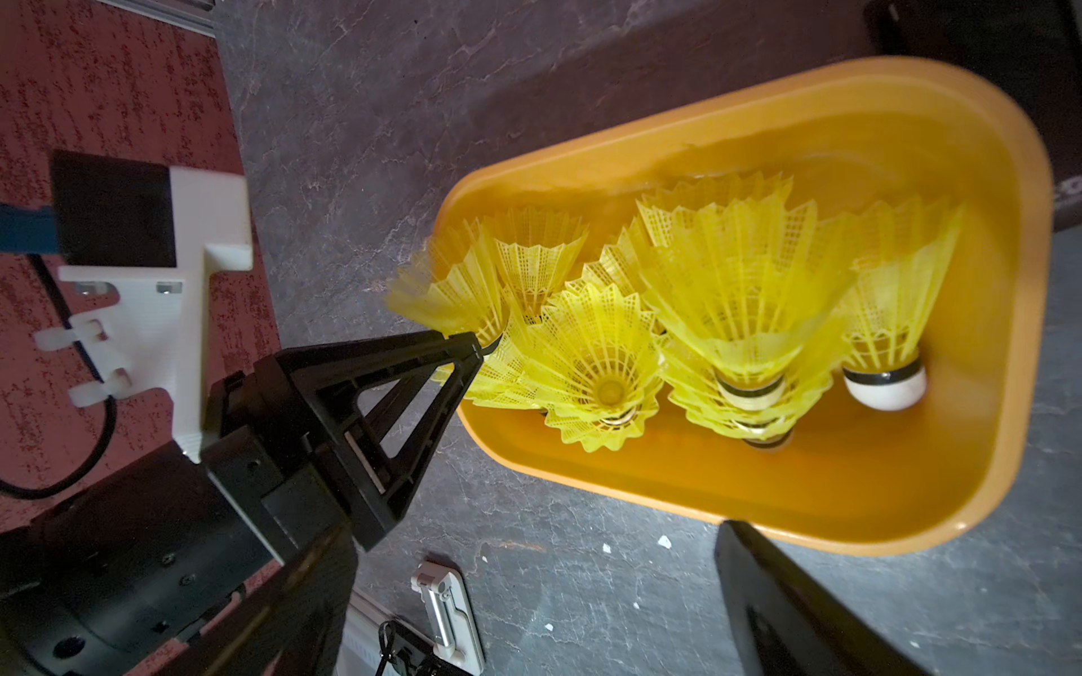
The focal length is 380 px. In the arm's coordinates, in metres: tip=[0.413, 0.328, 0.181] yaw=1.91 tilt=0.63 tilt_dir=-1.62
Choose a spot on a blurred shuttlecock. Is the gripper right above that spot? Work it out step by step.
Blurred shuttlecock: at (446, 293)
Going straight down, the gripper lands at: (656, 407)
Gap right in the picture ≈ -0.108 m
Gap up in the picture ≈ 0.041 m
Picture right, in the arm's axes = (cos(yaw), sin(yaw)) = (cos(1.91), sin(1.91)) = (-0.333, 0.943)
Picture up, in the arm's axes = (-sin(yaw), cos(yaw)) = (-0.943, -0.333)
Move = gap right · picture right + gap up · picture up = -0.108 · (-0.333, 0.943) + 0.041 · (-0.943, -0.333) = (-0.003, -0.115) m
Target = tip + move = (0.413, 0.328) + (-0.003, -0.115) = (0.410, 0.213) m
Distance to move = √((-0.003)² + (-0.115)²) = 0.115 m
Lined up (within 0.02 m)? 0.115 ≥ 0.02, so no
